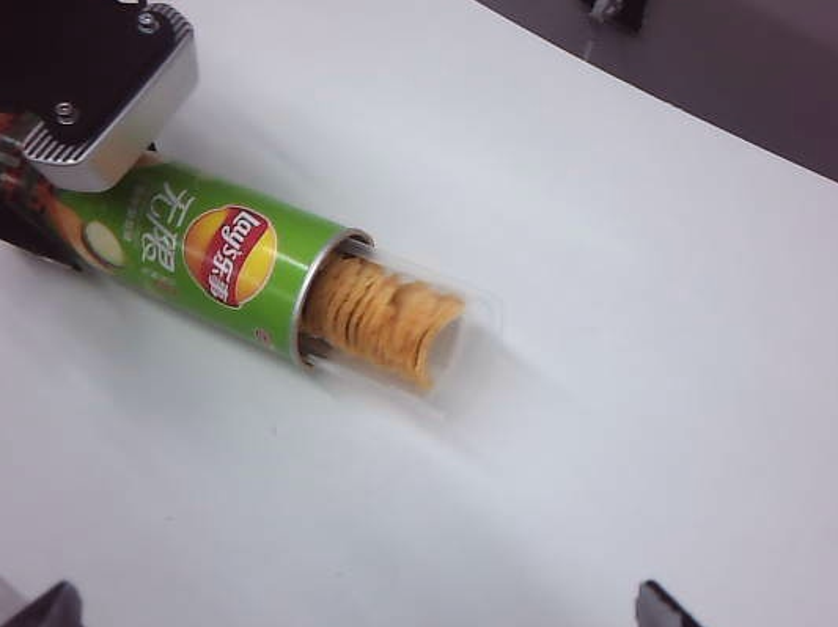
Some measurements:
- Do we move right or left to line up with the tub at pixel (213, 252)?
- Pretty sure it's left.
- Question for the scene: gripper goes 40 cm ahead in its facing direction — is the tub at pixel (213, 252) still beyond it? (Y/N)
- N
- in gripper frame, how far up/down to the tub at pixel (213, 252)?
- It's 5.7 cm down in the gripper's frame.
